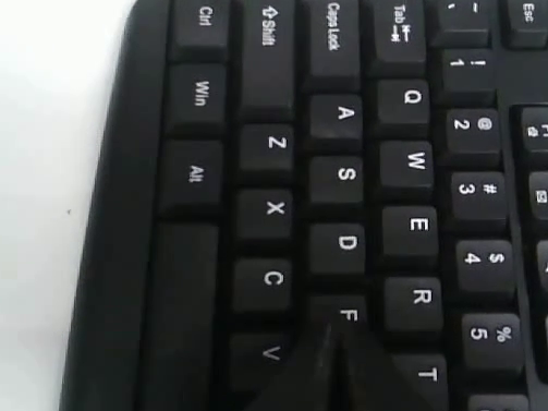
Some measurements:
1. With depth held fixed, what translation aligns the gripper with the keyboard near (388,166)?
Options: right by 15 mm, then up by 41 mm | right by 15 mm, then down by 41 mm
right by 15 mm, then up by 41 mm
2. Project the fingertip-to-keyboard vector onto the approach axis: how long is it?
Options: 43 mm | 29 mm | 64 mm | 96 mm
43 mm
